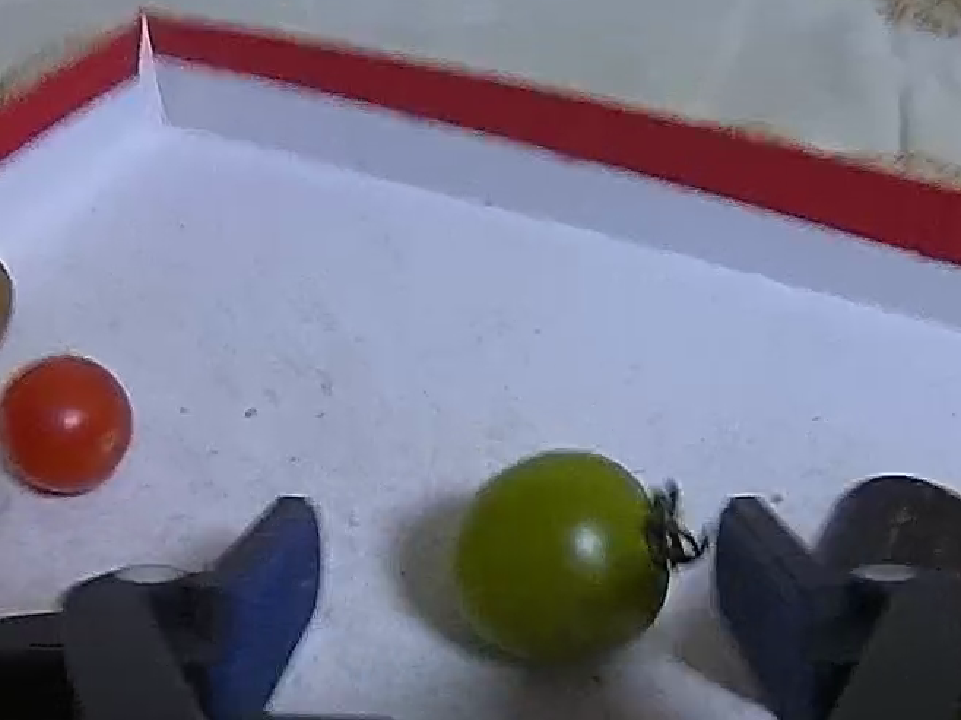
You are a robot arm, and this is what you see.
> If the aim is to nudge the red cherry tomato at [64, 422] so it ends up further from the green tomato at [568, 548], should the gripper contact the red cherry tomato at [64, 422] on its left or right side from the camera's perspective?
right
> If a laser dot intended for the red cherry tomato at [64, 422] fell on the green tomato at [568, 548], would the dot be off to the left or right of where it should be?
right
